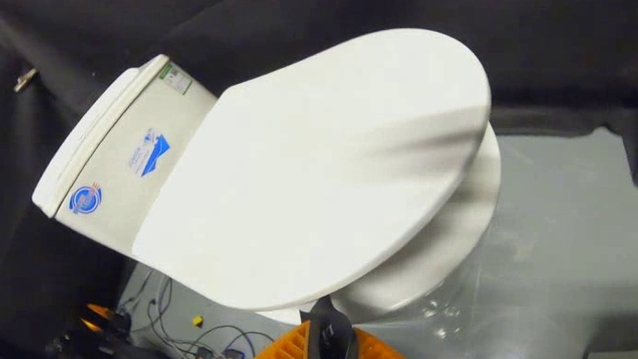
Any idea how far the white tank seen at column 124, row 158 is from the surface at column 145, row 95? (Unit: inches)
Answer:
Roughly 5 in in a straight line.
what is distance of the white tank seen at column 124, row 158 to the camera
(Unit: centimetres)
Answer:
Looks like 42 cm.
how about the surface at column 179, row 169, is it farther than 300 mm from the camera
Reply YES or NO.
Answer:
YES
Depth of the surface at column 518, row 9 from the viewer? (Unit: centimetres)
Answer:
Around 40 cm.
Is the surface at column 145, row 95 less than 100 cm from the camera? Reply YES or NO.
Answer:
YES
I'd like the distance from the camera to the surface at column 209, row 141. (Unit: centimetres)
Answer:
About 42 cm.
